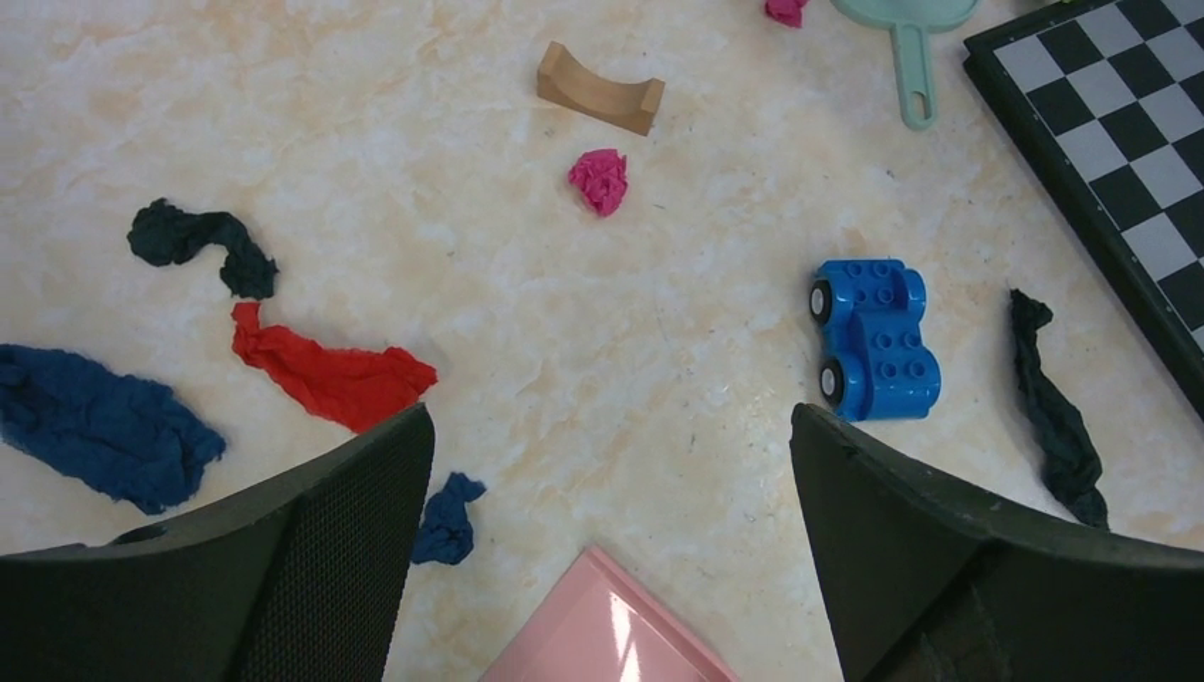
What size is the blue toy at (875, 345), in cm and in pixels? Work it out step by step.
Actual size ≈ 9.4 cm
Edge pixels: (865, 260), (885, 418)
Apparent size = √((885 - 865)² + (418 - 260)²) = 159 px
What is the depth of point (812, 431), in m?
0.133
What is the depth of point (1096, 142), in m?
0.394
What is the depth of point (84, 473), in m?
0.303
